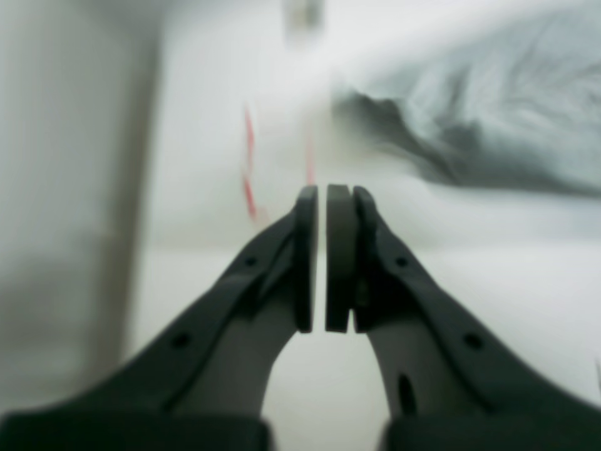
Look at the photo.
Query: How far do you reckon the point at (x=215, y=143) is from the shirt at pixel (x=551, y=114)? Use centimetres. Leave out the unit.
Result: 36.3
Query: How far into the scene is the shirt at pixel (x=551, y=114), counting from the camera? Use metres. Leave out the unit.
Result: 0.286
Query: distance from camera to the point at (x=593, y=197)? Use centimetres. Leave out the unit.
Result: 25.7
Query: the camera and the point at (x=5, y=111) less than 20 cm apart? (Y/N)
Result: N.
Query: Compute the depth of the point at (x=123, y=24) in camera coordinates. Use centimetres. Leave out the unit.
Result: 60.7
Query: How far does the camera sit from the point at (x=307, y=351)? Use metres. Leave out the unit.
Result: 0.322
